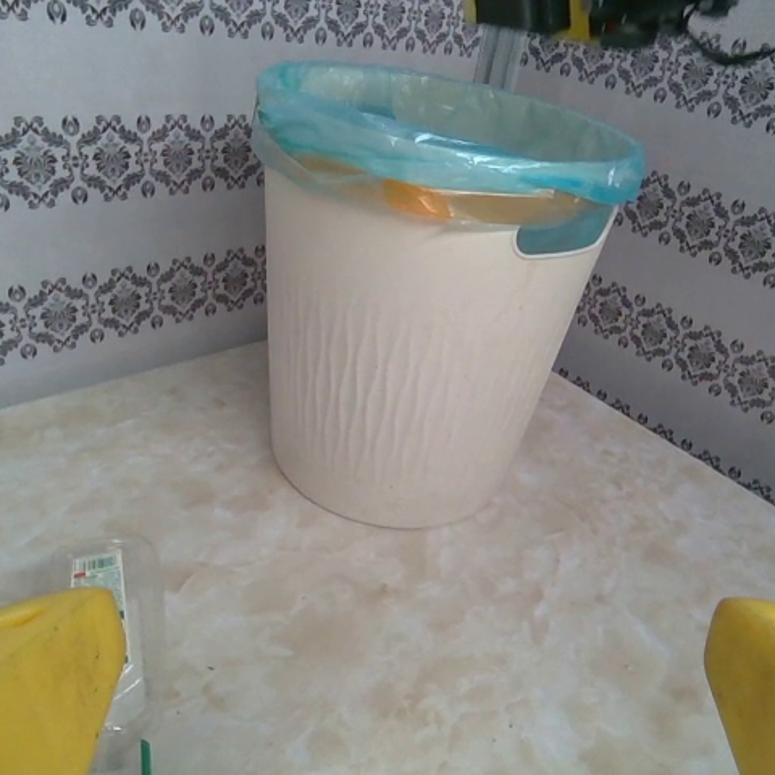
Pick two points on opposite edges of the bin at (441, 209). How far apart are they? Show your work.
Actual span ≈ 37.8 cm
Opposite edges: (371, 521), (459, 83)
Span in the image = √((459 - 371)² + (521 - 83)²) = 447 px
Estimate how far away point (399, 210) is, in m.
0.35
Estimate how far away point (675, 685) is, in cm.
42.9
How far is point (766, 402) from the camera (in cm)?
66.7
